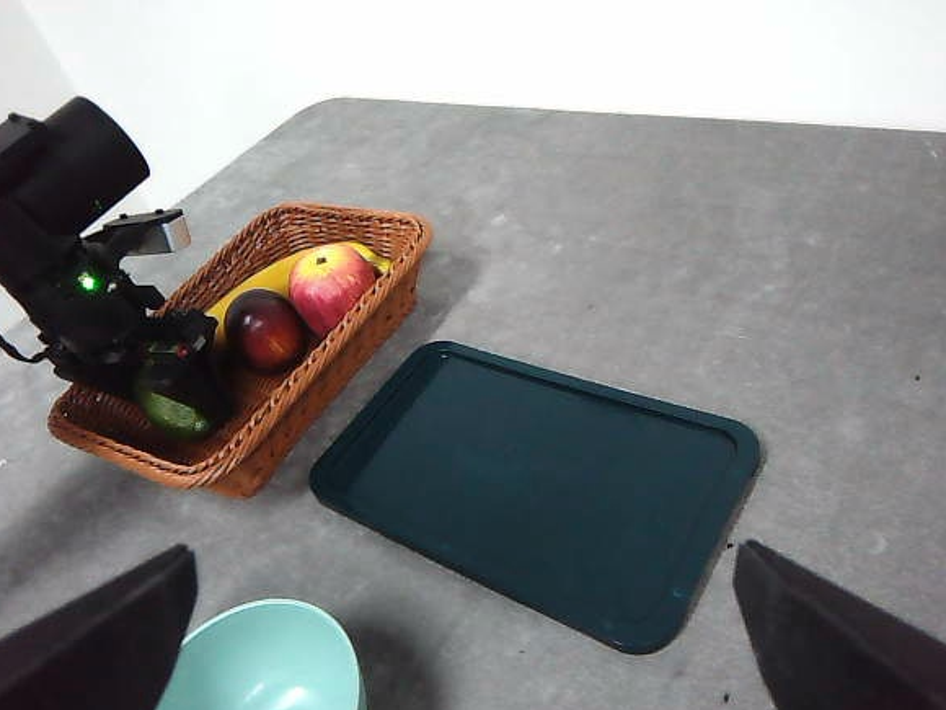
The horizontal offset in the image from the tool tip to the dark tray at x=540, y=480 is 4.8 cm right.
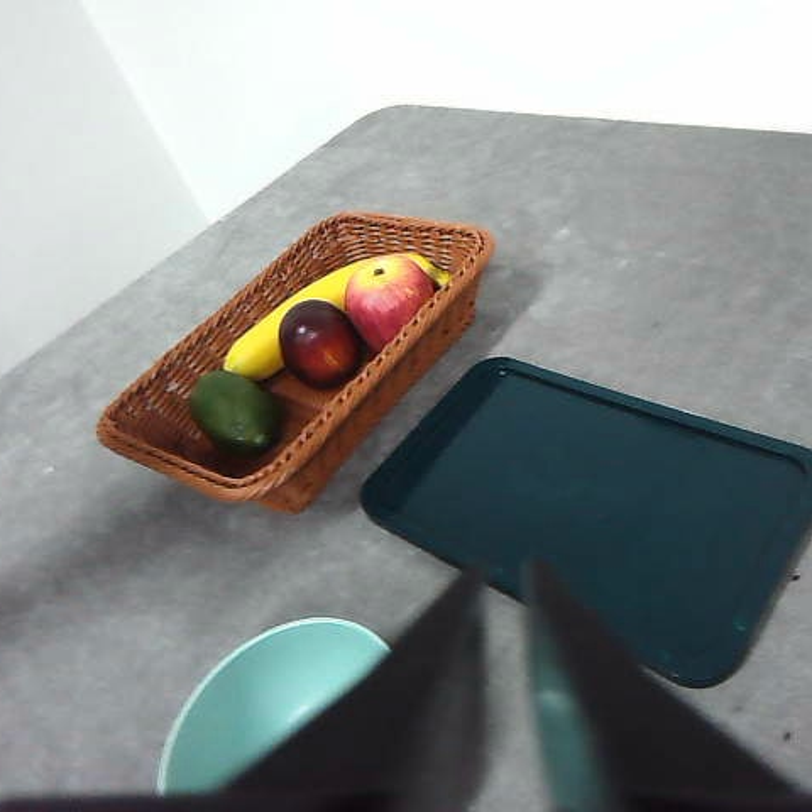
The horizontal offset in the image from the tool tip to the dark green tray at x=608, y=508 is 6.5 cm right.
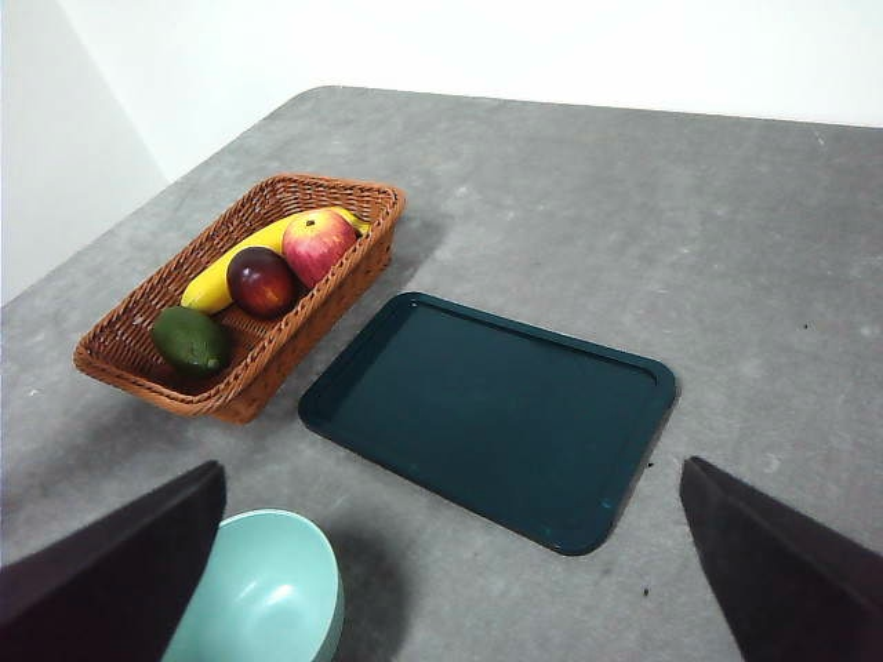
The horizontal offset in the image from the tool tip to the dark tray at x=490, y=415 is 2.8 cm right.
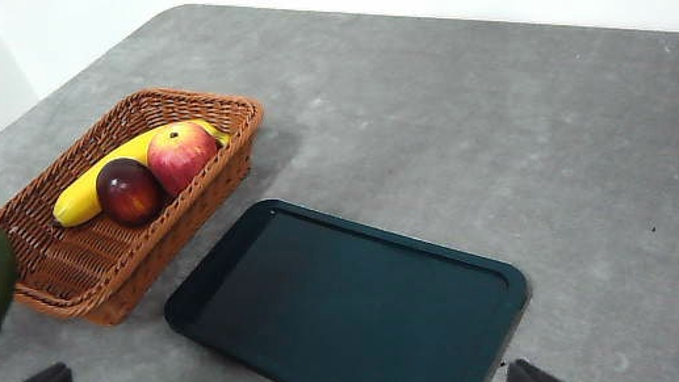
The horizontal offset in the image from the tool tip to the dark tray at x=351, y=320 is 4.9 cm right.
